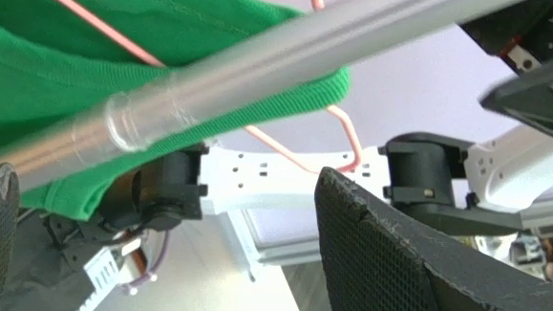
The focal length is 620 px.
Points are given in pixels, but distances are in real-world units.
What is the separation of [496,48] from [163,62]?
9.36 inches

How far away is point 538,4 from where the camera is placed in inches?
15.72

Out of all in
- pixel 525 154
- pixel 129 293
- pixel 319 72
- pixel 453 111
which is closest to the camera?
pixel 319 72

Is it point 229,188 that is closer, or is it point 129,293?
point 229,188

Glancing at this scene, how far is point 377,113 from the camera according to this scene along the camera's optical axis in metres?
0.93

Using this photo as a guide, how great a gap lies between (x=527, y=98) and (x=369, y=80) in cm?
57.2

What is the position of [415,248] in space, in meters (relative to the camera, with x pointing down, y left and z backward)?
(0.013, -0.020, -0.099)

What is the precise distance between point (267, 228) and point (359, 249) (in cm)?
94.9

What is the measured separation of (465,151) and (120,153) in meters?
0.51

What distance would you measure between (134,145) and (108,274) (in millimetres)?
528

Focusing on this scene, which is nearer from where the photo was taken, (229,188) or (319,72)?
(319,72)

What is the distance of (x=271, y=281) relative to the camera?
1094 millimetres

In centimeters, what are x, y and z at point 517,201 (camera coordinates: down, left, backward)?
(4.1, -22.3, -64.2)

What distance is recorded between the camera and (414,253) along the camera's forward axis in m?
0.10

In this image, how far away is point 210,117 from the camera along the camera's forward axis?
0.22m

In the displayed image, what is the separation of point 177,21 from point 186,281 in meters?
0.65

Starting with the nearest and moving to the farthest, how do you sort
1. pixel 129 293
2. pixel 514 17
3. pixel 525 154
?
pixel 514 17, pixel 525 154, pixel 129 293

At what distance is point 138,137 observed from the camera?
224mm

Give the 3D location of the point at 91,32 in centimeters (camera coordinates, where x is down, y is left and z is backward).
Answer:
(-5.5, 8.2, -26.4)

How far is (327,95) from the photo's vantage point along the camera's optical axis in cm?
23.6

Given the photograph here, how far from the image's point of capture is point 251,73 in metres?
0.20

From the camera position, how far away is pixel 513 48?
413 millimetres

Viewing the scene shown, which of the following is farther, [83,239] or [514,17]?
[83,239]
